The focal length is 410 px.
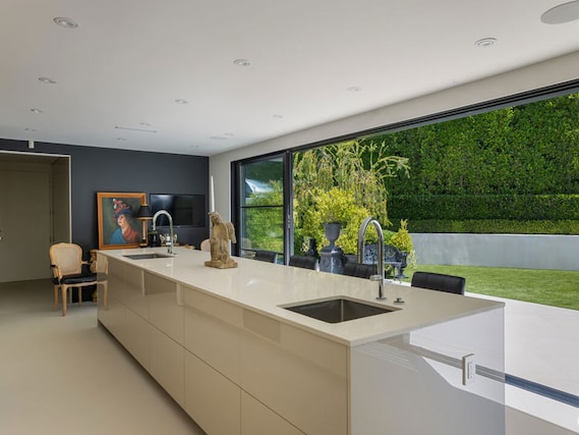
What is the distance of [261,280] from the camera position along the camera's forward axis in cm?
259

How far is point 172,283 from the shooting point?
9.22ft

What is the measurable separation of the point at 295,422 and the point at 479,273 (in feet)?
28.3

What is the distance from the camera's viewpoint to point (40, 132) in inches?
230

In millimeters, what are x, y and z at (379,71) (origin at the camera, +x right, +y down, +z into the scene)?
(739, -1199, 3365)

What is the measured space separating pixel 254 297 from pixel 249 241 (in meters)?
5.34

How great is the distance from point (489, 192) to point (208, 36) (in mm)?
8698

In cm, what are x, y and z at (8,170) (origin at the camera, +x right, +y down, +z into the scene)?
(-574, -96, 860)

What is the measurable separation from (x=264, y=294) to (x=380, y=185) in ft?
23.2

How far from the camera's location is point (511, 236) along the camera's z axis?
341 inches

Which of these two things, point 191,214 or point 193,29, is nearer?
point 193,29

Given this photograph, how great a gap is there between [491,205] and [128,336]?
841cm

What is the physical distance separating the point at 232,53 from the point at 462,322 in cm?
238

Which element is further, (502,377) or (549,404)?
(549,404)

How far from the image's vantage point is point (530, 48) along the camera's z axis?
2870 mm

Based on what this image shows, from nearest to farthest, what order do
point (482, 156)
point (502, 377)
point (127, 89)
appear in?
1. point (502, 377)
2. point (127, 89)
3. point (482, 156)

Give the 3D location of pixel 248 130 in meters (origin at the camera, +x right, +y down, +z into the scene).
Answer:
(-0.56, -1.21, 5.75)

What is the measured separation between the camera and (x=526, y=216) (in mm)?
8979

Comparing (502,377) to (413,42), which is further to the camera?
(413,42)

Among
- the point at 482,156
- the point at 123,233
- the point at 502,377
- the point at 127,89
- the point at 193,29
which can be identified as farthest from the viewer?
the point at 482,156

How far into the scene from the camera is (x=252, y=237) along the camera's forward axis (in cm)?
725

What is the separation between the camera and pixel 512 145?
927cm

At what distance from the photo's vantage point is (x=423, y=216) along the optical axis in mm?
10080
